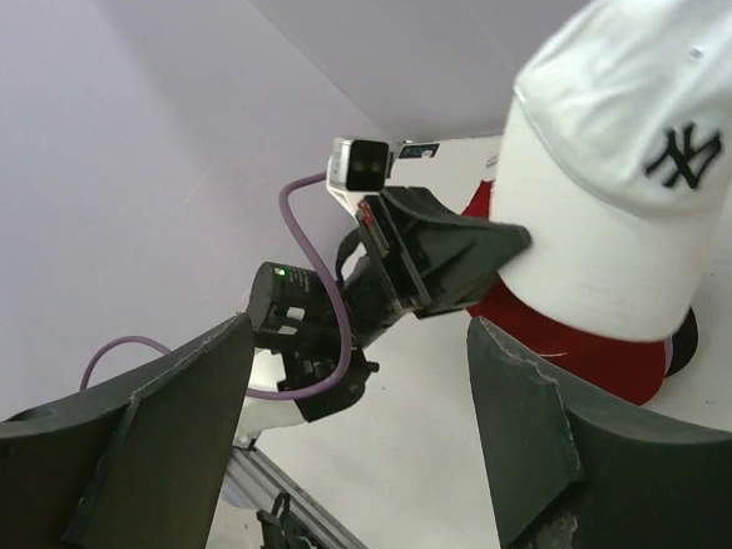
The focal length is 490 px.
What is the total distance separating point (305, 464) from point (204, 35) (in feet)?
2.477

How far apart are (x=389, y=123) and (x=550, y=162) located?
819mm

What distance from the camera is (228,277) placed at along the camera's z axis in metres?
0.936

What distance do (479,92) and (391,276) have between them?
1.989 feet

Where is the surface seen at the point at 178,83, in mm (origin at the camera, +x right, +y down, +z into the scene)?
(-314, -320, 825)

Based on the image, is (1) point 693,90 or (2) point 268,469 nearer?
(1) point 693,90

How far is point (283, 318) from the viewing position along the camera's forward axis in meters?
0.386

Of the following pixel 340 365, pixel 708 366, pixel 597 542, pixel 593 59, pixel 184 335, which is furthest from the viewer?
pixel 184 335

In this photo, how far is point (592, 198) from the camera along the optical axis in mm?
273

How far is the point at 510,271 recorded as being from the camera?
0.315 m

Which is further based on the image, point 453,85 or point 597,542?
point 453,85

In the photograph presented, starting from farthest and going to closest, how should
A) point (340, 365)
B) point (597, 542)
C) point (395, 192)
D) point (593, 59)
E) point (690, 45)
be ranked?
point (340, 365) → point (395, 192) → point (593, 59) → point (690, 45) → point (597, 542)

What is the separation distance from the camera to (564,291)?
294mm

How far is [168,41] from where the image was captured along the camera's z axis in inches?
31.70

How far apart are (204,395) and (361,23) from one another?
82.8cm

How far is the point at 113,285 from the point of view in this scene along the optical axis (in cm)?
81.4

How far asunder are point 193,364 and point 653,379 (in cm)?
49.4

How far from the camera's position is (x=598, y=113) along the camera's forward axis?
0.840 ft

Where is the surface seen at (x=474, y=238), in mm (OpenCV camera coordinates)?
(71, -23, 321)

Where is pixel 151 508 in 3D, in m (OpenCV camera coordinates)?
(-0.037, 0.040, 0.085)

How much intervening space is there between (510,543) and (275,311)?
0.972ft

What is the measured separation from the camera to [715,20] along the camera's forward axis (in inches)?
8.66
